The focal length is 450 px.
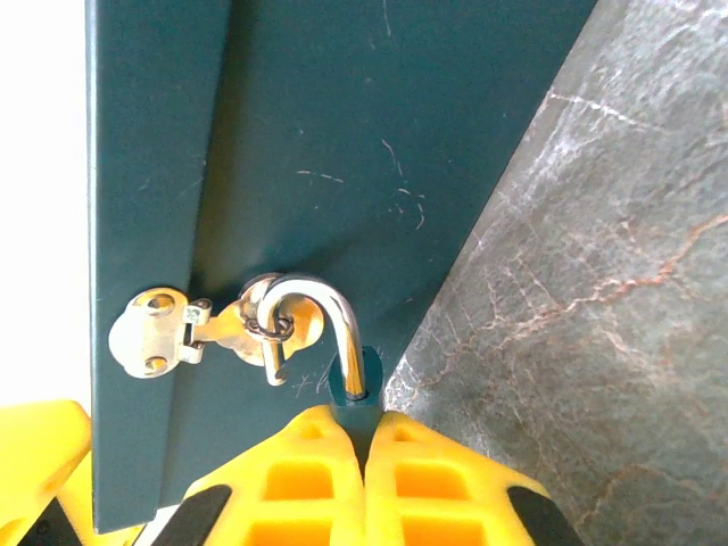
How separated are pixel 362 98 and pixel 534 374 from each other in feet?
0.198

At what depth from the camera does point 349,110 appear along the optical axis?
0.240 ft

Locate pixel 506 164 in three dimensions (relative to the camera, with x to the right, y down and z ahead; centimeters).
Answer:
(2.9, -2.2, 9.2)

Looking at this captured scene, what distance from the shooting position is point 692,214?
6.3 cm

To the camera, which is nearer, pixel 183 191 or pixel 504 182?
pixel 183 191

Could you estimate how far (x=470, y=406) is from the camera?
0.332 ft

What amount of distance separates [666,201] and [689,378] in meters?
0.026

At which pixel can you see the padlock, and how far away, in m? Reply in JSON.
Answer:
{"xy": [341, 341], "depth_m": 0.081}

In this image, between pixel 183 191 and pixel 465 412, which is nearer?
pixel 183 191

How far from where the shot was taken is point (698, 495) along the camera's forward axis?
62 mm

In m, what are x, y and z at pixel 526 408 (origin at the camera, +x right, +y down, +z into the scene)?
(0.031, 0.028, 0.088)

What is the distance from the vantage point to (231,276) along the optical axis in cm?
8.4

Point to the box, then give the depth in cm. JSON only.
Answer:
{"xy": [341, 125], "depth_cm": 7.4}

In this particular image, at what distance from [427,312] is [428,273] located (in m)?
0.014

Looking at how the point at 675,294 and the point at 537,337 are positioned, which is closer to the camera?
the point at 675,294

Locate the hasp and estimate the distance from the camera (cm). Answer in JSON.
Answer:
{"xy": [159, 332], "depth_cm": 8.0}

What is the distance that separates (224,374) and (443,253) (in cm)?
5.6

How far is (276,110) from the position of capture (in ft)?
0.227

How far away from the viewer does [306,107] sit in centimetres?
7.0

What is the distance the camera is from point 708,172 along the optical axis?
0.061m
